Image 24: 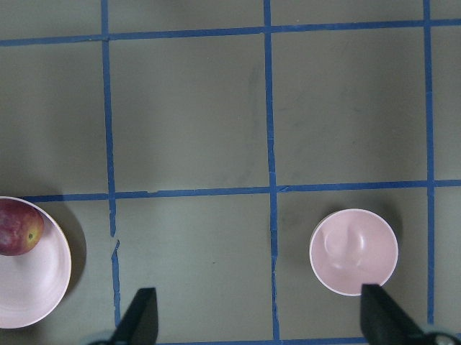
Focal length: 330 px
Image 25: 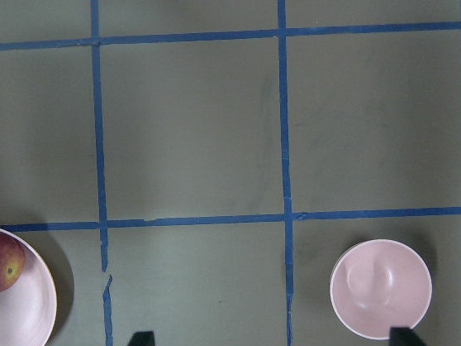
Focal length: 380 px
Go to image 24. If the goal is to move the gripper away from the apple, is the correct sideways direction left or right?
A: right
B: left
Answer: A
